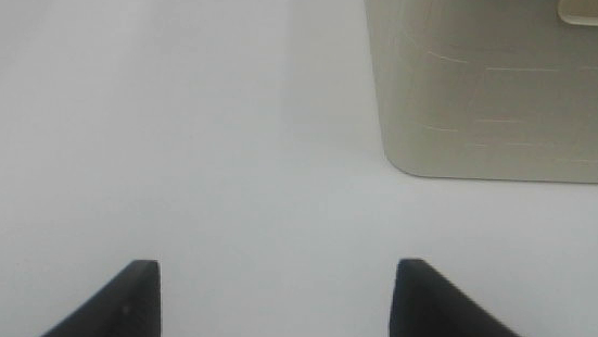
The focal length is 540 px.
**does the gripper need to shift left to line up with the beige basket near (494,77)
Yes or no?**
No

